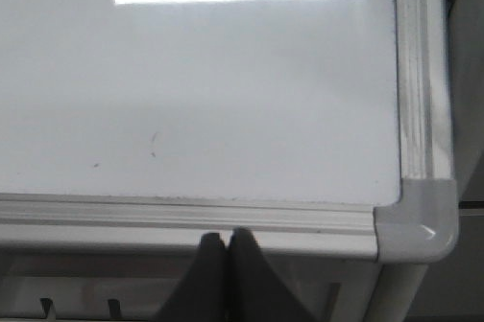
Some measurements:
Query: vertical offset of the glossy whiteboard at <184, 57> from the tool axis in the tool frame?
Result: up: 34 mm
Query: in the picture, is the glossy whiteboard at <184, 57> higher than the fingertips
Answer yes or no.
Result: yes
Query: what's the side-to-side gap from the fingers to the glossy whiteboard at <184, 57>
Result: left: 17 mm
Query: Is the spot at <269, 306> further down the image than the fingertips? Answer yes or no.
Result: yes
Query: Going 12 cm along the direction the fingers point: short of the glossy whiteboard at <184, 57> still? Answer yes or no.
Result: no
